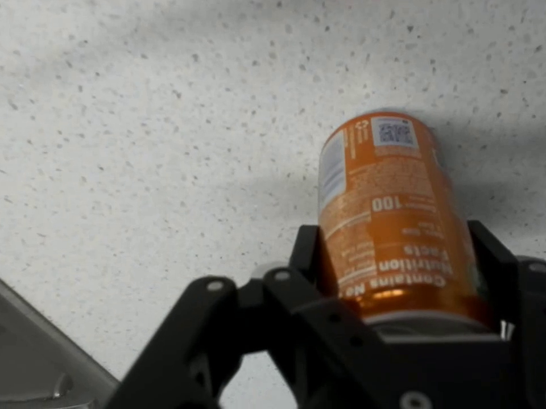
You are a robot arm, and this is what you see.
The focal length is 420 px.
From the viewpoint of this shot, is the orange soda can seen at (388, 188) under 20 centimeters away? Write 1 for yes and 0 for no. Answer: 1
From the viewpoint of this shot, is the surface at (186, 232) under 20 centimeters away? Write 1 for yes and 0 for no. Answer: 0
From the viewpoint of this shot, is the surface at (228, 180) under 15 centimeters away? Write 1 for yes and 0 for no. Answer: 0
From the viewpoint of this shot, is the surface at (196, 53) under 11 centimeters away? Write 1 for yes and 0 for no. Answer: 0
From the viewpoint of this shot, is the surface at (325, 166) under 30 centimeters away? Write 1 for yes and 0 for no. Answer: 1
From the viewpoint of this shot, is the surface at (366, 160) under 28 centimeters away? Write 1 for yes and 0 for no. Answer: 1
